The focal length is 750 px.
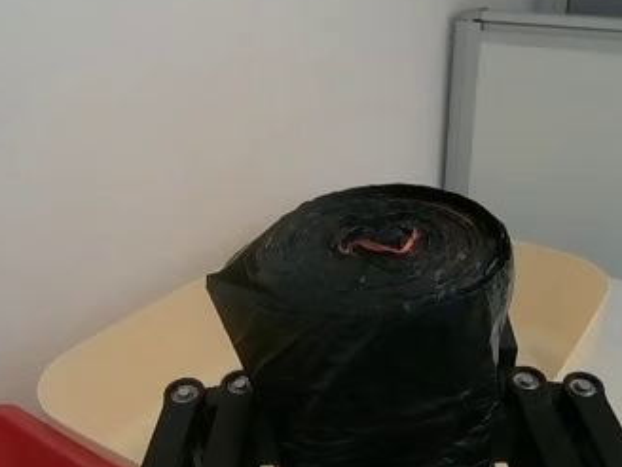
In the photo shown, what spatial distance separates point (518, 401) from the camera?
15.0 cm

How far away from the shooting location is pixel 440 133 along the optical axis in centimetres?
88.4

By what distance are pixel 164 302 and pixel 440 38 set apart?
17.81 inches

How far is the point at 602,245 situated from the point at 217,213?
18.42 inches

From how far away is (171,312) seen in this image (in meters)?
0.540

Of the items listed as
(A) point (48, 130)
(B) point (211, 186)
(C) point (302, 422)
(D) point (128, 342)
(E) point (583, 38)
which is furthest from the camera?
(E) point (583, 38)

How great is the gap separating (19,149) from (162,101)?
0.109 m

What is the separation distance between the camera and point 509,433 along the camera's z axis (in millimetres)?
150

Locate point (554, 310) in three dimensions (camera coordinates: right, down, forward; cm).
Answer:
(20.0, 6.3, 60.0)

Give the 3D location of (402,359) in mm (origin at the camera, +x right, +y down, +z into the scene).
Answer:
(16, 22, 131)

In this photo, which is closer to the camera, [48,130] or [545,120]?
[48,130]

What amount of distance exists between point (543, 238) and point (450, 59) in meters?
0.233

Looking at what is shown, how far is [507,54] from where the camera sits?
81.9cm

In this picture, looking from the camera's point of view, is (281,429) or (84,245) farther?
(84,245)

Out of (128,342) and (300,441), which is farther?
(128,342)

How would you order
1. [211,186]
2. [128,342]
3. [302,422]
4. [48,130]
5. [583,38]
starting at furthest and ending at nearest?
[583,38], [211,186], [128,342], [48,130], [302,422]

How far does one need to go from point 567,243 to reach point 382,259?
0.765 meters

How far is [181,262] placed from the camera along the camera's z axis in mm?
577

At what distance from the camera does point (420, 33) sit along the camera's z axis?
77.3 centimetres

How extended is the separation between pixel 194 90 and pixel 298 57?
11.8 centimetres

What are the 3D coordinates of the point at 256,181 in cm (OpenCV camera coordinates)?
(-4.4, -4.3, 62.3)

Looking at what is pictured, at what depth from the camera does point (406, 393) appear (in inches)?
5.38

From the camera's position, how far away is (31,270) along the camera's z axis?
471 mm
